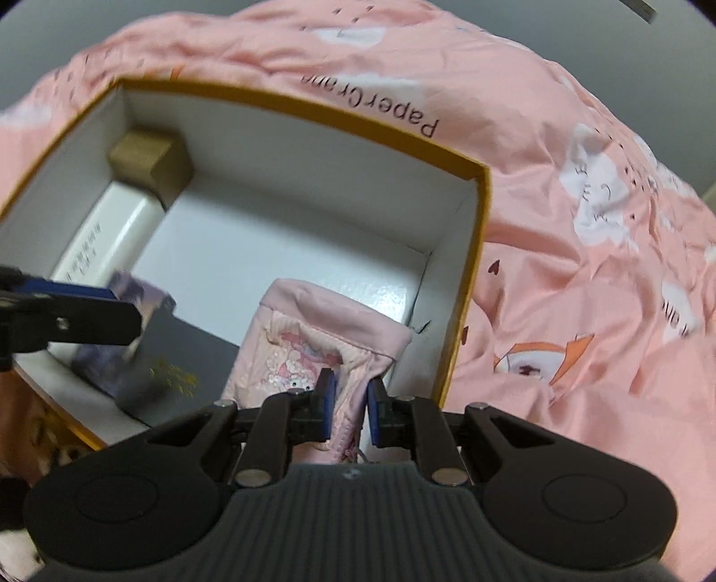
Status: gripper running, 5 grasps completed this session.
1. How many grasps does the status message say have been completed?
5 grasps
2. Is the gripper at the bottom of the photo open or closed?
Mostly closed
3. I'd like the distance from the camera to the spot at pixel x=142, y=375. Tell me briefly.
Its depth is about 0.187 metres.
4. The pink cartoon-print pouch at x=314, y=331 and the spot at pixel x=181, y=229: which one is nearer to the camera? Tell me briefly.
The pink cartoon-print pouch at x=314, y=331 is nearer.
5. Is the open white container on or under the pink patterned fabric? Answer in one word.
On
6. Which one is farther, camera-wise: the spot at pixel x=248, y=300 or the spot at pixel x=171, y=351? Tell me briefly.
The spot at pixel x=248, y=300, by depth.
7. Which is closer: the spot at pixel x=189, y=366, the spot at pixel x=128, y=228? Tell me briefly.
Pretty sure it's the spot at pixel x=189, y=366.
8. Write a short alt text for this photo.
A black robot gripper reaches into an open white box of small items resting on pink printed fabric.
